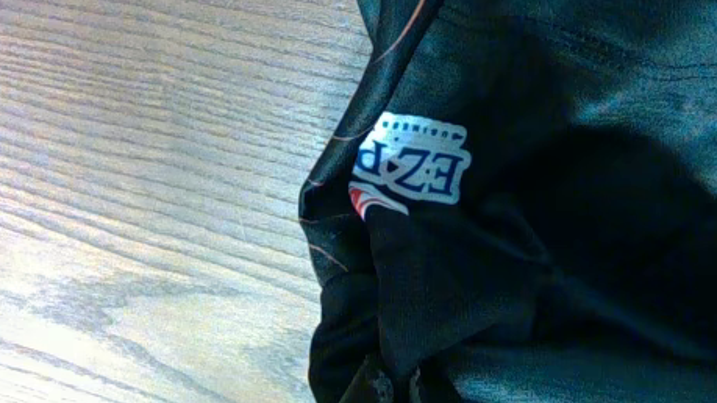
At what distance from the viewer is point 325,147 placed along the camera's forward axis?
15.5 cm

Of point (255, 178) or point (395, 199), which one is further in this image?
point (255, 178)

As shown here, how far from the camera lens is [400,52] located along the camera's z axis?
0.134 meters

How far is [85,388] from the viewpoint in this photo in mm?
262

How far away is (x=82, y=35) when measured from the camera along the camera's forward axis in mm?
171

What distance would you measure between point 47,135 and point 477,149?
0.156 meters

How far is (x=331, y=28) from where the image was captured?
0.146m

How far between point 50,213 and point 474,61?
177 millimetres

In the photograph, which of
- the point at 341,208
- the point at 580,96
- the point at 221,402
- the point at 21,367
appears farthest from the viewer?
the point at 21,367

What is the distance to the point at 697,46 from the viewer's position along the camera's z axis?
0.388 feet

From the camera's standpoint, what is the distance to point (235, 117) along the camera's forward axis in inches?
6.64

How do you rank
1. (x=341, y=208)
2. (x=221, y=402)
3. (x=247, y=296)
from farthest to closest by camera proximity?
(x=221, y=402), (x=247, y=296), (x=341, y=208)

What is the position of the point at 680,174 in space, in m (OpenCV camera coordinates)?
(0.092, -0.008, 0.137)

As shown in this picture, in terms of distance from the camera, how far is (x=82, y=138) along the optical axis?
0.625 feet

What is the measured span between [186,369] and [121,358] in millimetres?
34

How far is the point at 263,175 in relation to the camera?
17.6cm

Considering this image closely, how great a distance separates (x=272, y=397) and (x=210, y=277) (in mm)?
64

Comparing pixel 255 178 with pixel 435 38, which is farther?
pixel 255 178

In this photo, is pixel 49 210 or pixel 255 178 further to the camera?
pixel 49 210

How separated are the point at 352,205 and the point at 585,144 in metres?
0.071

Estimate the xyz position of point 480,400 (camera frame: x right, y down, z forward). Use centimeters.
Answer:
(3.6, 5.8, 14.5)

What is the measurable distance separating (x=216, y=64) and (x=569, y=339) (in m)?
0.137

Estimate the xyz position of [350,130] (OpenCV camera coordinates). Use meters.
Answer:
(-0.002, -0.021, 0.147)
